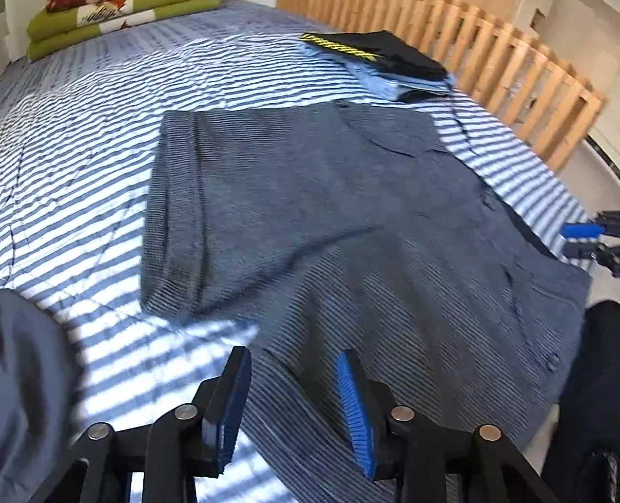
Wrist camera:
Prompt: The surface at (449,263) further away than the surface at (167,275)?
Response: yes

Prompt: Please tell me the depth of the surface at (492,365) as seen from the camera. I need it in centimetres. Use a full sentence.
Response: Looking through the camera, the surface at (492,365) is about 19.5 cm away.

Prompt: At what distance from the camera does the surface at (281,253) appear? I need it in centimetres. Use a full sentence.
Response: The distance from the camera to the surface at (281,253) is 23.2 cm.

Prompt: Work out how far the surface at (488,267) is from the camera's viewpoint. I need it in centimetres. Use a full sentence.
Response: The photo places the surface at (488,267) at a depth of 25.3 cm.

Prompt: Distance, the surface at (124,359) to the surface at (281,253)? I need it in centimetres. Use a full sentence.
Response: Taking depth into account, the surface at (124,359) and the surface at (281,253) are 14.8 cm apart.

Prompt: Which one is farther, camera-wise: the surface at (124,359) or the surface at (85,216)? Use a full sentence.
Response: Looking at the surface at (124,359) and the surface at (85,216), the one further back is the surface at (85,216).

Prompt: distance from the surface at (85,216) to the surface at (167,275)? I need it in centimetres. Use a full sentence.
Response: A straight line from the surface at (85,216) to the surface at (167,275) would be 14.2 cm long.

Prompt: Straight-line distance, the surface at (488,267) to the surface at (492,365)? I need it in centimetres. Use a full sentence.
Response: The surface at (492,365) lies at a distance from the surface at (488,267) of about 9.7 cm.

